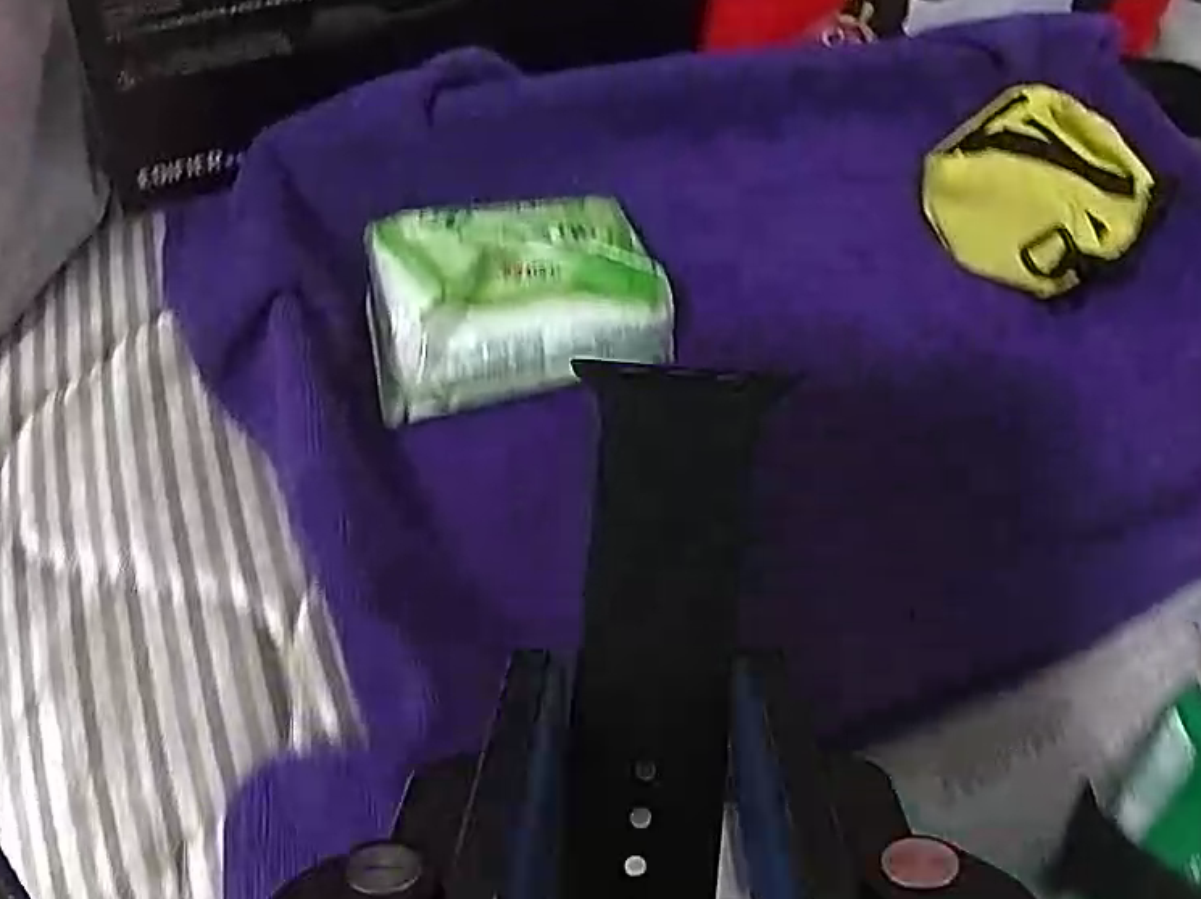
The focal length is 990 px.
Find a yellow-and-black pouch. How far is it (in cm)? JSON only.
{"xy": [1040, 187], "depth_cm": 29.3}
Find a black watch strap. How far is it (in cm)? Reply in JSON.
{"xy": [669, 501], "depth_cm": 14.0}
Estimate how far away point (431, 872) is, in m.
0.077
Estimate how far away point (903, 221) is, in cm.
32.7
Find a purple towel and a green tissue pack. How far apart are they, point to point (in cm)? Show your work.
Purple towel: pixel (822, 469), depth ≈ 26.3 cm
Green tissue pack: pixel (516, 308), depth ≈ 25.4 cm
Difference in the image plane ≈ 9.1 cm
Depth difference = 26.3 - 25.4 = 0.9 cm
Straight-line distance = sqrt(difference in the image plane^2 + depth difference^2) = sqrt(9.1^2 + 0.9^2) = 9.1 cm
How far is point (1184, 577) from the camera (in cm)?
24.9
